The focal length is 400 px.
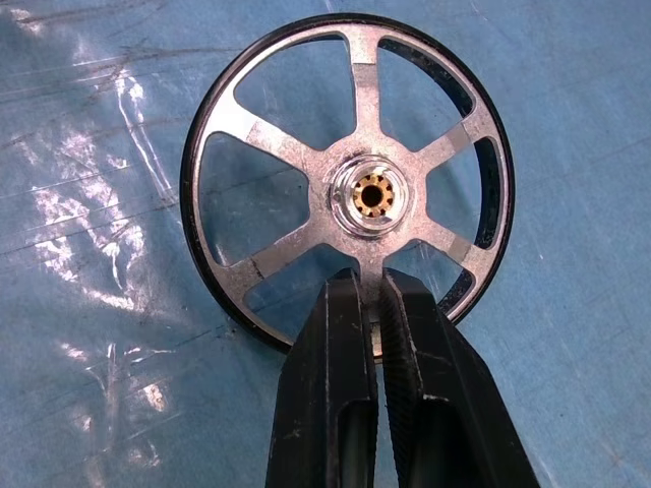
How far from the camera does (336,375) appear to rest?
6.3cm

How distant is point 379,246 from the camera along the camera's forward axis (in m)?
0.098

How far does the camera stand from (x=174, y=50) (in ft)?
0.397

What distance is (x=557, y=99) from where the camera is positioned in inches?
6.75

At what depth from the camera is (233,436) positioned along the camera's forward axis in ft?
0.338

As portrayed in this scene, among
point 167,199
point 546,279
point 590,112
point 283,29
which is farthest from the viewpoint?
point 590,112

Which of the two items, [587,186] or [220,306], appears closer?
[220,306]

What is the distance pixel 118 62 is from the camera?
0.115 metres

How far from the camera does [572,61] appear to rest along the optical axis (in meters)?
0.181

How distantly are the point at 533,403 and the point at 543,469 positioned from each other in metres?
0.020

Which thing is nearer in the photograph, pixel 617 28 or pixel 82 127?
pixel 82 127

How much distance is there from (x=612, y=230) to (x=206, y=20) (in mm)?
172

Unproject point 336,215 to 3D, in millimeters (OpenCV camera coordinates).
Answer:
(4, -7, 95)

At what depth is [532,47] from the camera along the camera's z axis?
17.4 centimetres

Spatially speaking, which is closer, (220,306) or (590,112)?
(220,306)

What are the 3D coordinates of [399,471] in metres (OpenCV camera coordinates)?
(0.014, 0.040, 0.071)

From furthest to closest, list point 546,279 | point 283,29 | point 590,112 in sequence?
point 590,112 > point 546,279 > point 283,29

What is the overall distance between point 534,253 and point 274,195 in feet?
0.319

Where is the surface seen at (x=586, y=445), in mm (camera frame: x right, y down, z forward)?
(90, 67, 135)

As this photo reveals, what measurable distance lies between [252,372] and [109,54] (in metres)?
0.099

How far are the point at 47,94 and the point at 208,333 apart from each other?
78 mm

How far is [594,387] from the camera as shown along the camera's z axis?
142mm

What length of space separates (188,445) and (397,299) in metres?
0.065
